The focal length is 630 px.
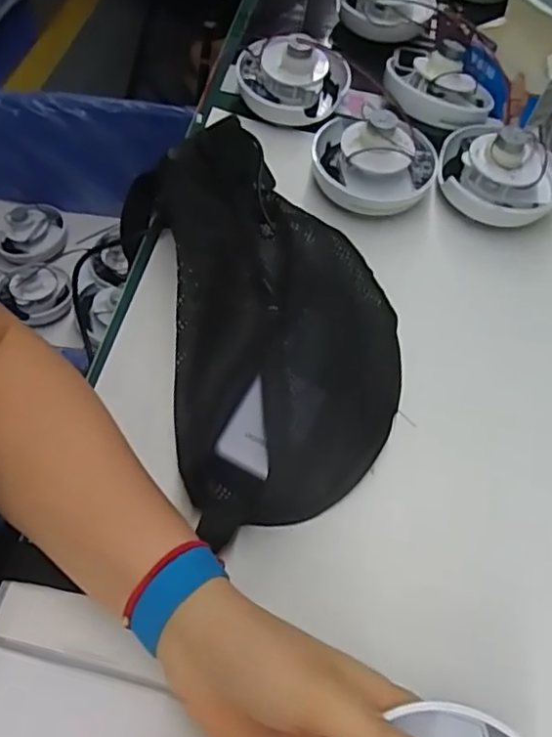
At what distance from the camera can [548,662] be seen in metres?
0.409

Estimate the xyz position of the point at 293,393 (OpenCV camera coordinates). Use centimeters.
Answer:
(1.1, 1.5, 39.5)

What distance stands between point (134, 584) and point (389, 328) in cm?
24.9

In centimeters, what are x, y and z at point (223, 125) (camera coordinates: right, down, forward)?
(-4.3, -19.7, 49.9)

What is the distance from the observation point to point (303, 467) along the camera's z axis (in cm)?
41.0

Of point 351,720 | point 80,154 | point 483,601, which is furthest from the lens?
point 80,154

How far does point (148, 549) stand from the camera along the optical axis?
32.9cm

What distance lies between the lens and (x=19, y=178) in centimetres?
87.4

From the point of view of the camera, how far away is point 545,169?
52.8 cm

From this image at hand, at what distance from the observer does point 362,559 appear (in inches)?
17.04

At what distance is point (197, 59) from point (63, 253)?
0.654 metres

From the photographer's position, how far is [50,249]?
909 mm

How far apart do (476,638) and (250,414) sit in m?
0.204

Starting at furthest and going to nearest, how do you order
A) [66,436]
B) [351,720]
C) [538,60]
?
[538,60] → [66,436] → [351,720]

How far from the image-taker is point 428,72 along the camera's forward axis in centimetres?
55.8

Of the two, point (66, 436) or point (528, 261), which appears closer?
point (66, 436)

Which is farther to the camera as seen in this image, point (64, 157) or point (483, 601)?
point (64, 157)

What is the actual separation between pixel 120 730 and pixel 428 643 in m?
0.194

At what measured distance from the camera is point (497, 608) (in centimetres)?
42.7

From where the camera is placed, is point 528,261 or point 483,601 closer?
point 483,601

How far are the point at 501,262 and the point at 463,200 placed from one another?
62 mm

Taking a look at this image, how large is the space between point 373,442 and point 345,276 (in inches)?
4.75

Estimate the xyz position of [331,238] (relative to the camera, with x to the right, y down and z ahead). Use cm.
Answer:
(4.2, -9.9, 47.5)
